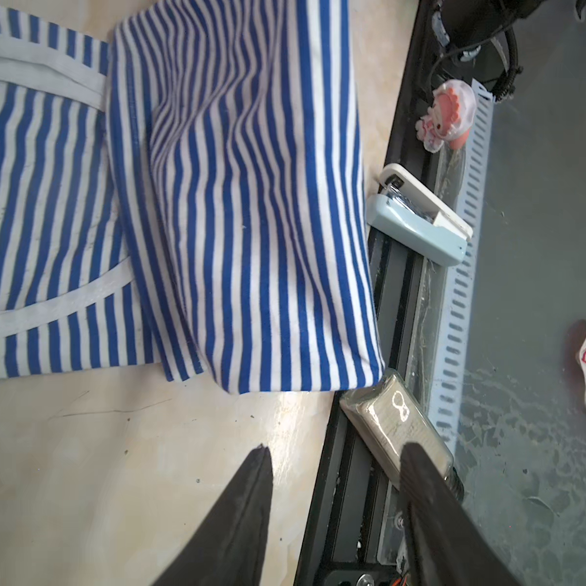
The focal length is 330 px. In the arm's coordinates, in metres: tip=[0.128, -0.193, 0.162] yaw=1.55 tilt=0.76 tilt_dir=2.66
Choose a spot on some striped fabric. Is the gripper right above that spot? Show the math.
Striped fabric: at (265, 261)
Spot straight below the gripper: (244, 399)
Gap right in the picture ≈ -0.009 m, after correcting for the viewing angle (in raw pixels, the point is right of the landing spot)
Gap up in the picture ≈ 0.070 m
Picture right, in the arm's axes = (cos(yaw), sin(yaw)) = (cos(1.55), sin(1.55)) = (0.021, 1.000)
Picture up, in the arm's axes = (-sin(yaw), cos(yaw)) = (-1.000, 0.021)
Move = gap right * picture right + gap up * picture up = -0.009 * (0.021, 1.000) + 0.070 * (-1.000, 0.021) = (-0.070, -0.008) m
Target = tip + move = (0.128, -0.193) + (-0.070, -0.008) = (0.058, -0.201) m
Length of the move = sqrt((-0.070)^2 + (-0.008)^2) = 0.070 m
Lined up (within 0.02 m)? 0.070 >= 0.02, so no
